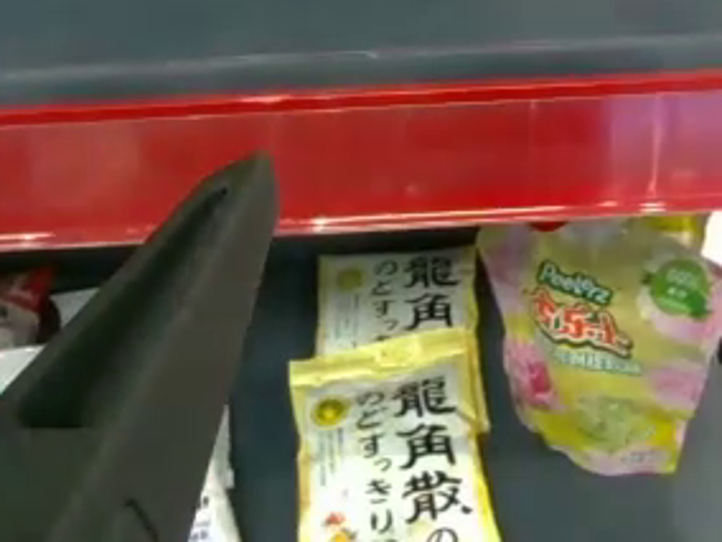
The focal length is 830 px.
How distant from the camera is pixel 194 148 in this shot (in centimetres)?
23.7

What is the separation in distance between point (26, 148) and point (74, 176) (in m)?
0.013

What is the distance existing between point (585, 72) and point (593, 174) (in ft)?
0.099

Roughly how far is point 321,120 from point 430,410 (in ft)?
0.997

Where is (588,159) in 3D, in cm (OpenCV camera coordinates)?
(6.4, -3.2, 23.0)

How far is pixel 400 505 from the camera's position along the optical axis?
48.0 cm

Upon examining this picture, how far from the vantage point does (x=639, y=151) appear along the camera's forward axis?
0.743 ft

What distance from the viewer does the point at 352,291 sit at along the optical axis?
1.881 feet

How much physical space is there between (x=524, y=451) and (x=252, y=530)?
159 mm

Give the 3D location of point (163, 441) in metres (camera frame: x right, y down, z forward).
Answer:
(-0.020, 0.017, 0.094)

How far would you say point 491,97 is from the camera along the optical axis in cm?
22.3

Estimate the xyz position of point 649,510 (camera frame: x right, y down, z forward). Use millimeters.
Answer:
(162, 135, 460)

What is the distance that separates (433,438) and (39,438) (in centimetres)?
42.5

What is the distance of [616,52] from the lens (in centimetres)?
21.5

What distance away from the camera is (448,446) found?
0.490m

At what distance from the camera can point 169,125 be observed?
0.770 feet

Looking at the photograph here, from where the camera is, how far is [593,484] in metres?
0.474

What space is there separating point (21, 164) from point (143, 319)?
162mm
